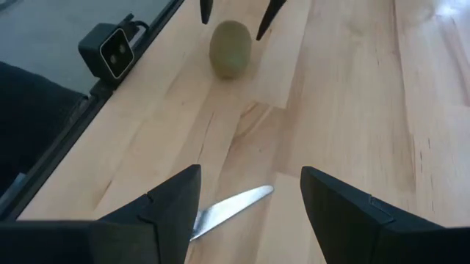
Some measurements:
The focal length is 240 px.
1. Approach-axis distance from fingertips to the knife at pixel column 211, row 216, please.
About 0.072 m
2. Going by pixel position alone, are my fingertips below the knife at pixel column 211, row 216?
No
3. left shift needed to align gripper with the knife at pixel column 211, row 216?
Yes
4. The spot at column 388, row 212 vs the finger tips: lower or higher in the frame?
Lower
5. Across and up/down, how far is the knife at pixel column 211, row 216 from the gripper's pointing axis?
0.030 m to the left / 0.085 m down
